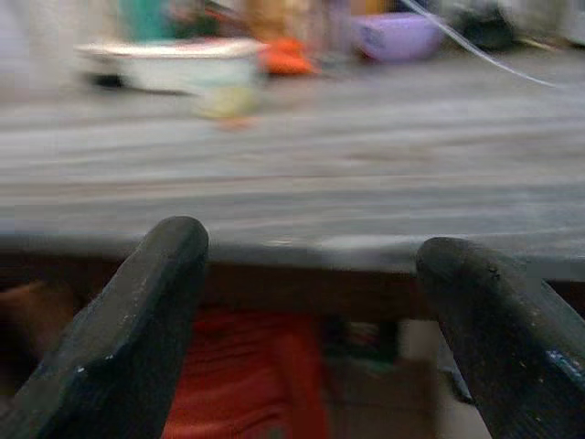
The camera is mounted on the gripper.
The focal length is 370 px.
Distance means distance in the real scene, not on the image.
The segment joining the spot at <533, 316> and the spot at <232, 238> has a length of 15 cm.
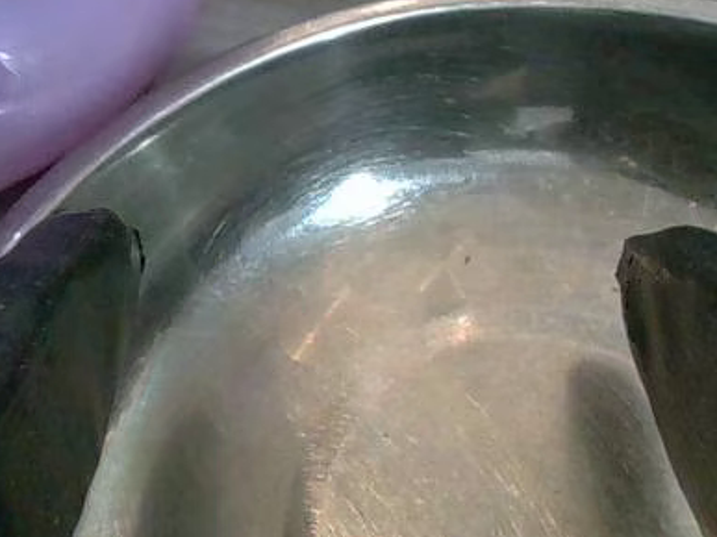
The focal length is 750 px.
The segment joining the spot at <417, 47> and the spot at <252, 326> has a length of 5 cm.
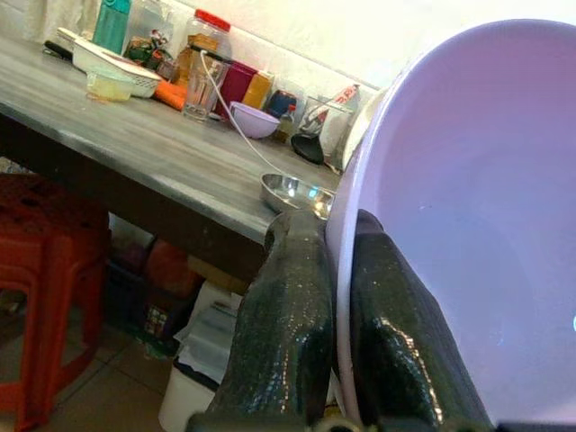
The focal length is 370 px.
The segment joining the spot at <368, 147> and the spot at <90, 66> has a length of 94 cm.
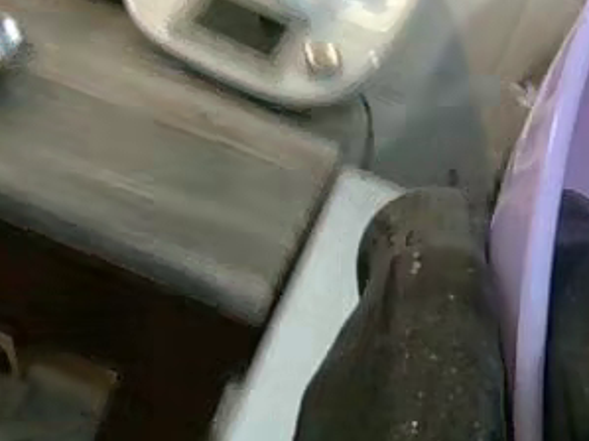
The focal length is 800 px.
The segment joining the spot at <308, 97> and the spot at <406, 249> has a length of 74 cm.
